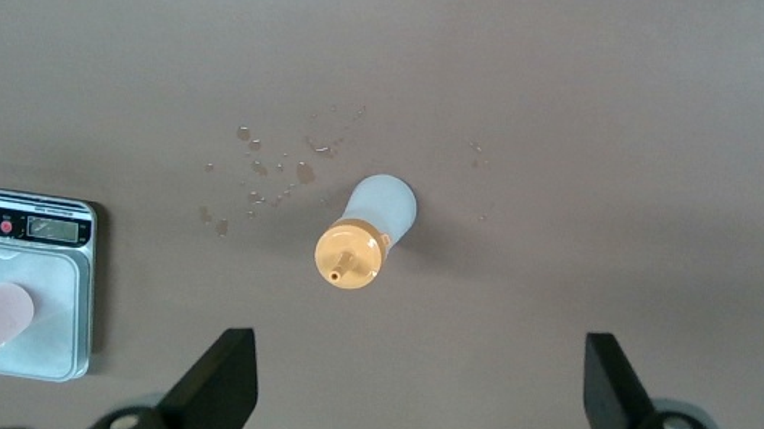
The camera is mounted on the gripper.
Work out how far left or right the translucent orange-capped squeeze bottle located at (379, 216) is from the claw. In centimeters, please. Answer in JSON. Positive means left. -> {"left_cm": 5.8}
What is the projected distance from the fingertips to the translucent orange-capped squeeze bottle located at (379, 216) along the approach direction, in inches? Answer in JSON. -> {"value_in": 12.6}
